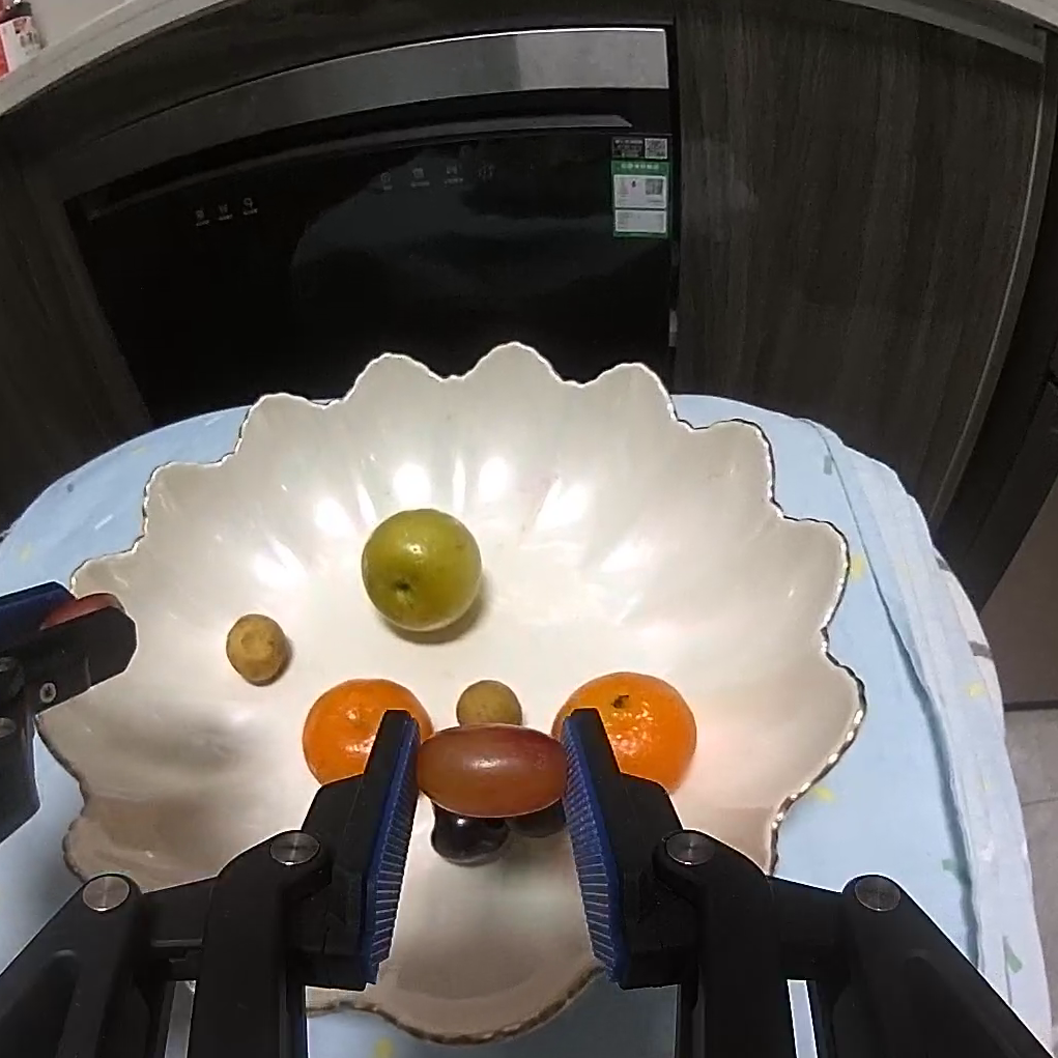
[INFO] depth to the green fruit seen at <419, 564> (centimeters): 24
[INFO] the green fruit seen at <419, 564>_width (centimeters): 5
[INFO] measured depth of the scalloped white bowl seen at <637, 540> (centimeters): 27
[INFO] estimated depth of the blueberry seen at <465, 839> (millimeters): 180
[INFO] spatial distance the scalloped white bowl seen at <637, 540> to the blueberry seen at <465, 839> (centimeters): 14
